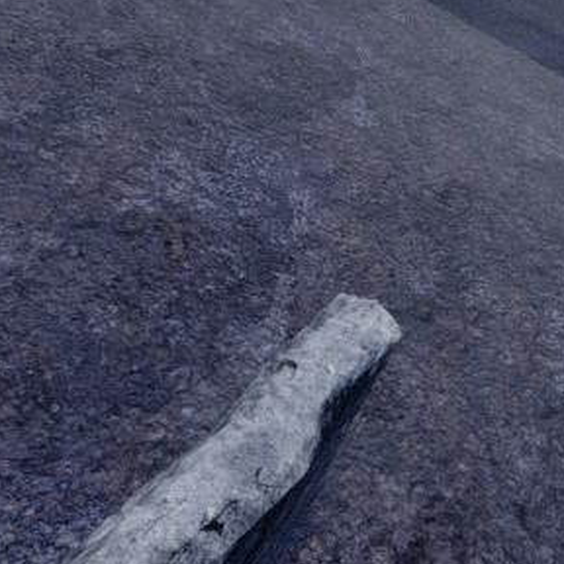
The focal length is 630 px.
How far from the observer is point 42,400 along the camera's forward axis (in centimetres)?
338

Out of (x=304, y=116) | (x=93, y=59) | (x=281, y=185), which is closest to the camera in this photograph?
(x=281, y=185)

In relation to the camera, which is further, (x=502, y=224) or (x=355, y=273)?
(x=502, y=224)

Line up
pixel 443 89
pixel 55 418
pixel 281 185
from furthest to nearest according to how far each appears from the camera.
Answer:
pixel 443 89, pixel 281 185, pixel 55 418

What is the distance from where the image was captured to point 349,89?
6.60 metres

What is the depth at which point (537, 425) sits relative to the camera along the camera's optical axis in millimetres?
4176

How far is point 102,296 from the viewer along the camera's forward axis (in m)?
3.88

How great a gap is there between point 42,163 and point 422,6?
7107mm

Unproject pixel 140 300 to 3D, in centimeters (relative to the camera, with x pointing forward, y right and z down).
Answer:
(394, -83, 8)

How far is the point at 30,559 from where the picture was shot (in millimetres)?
2929

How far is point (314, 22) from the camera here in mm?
7535

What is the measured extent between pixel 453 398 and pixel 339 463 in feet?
3.21

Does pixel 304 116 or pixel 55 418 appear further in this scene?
pixel 304 116

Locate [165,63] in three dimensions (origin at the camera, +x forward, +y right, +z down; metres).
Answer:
(5.82, -1.08, -2.07)

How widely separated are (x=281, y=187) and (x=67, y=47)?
231 cm

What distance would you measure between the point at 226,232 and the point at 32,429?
71.7 inches

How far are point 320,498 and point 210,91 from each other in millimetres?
3781

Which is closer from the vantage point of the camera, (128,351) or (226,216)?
(128,351)

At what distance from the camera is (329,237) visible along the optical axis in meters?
4.83

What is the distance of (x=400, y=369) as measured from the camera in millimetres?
4162

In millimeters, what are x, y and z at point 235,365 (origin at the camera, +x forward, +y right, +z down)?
(3829, -247, 457)

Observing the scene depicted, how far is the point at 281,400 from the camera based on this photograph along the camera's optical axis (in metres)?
1.68

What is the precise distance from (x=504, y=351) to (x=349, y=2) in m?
5.93
